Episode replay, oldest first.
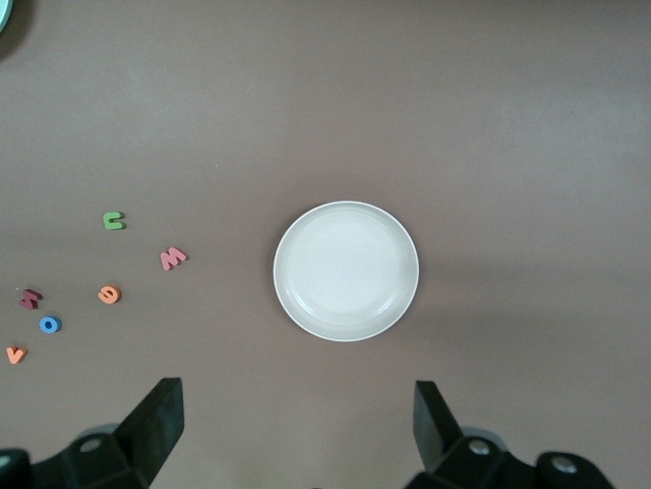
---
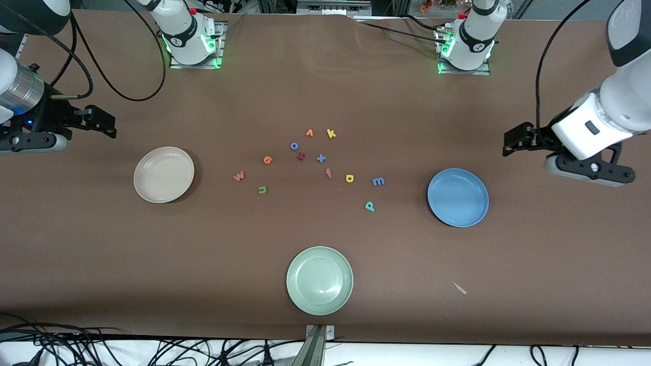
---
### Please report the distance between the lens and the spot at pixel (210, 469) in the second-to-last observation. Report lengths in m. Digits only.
0.624

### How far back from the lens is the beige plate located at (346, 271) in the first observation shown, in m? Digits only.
0.556

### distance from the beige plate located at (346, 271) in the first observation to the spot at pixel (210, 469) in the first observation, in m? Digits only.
0.392

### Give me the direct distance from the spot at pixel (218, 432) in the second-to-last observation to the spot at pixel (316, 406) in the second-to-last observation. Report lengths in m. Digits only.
0.161

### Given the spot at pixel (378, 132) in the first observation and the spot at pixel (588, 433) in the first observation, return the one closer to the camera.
spot at pixel (378, 132) in the first observation

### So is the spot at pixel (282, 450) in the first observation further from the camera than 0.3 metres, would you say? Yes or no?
yes

